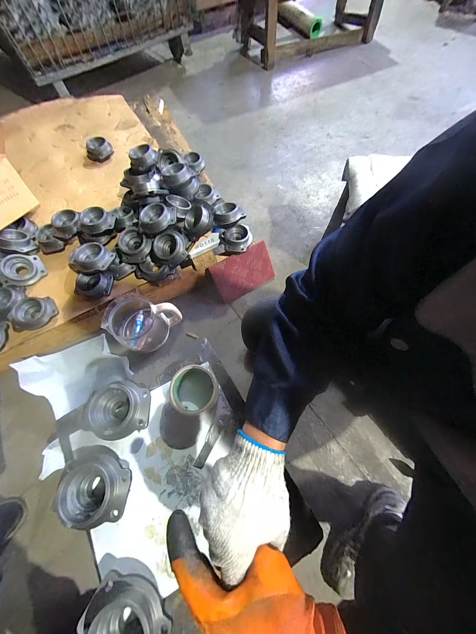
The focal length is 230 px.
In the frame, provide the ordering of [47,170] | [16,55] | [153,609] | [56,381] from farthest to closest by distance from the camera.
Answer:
[16,55] → [47,170] → [56,381] → [153,609]

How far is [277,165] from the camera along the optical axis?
3.917ft

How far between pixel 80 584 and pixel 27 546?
17.1cm

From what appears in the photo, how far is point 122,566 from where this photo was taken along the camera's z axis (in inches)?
14.33

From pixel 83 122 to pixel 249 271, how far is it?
117.6 centimetres

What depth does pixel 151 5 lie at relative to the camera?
143.2cm

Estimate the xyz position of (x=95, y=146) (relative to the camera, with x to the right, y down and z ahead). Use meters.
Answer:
(-0.621, -0.746, 1.018)

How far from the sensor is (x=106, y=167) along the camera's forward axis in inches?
39.98

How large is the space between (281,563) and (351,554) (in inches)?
20.83

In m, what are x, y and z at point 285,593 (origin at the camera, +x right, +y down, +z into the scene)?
(0.041, 0.239, 0.202)

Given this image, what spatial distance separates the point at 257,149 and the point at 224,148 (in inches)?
6.99

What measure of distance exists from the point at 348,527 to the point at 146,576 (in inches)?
20.34

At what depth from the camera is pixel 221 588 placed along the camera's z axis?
212 mm

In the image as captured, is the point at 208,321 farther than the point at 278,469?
Yes

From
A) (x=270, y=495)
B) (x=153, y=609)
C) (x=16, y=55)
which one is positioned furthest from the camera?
(x=16, y=55)

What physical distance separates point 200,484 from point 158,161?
988 mm

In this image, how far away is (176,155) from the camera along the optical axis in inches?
34.03

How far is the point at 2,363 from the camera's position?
2.474 feet

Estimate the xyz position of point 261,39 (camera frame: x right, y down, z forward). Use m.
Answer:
(0.175, -2.098, 1.763)

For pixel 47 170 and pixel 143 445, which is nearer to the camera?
pixel 143 445

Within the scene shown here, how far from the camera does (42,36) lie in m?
1.197

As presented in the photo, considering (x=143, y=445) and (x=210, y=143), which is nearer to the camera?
(x=143, y=445)

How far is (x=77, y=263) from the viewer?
0.678 meters
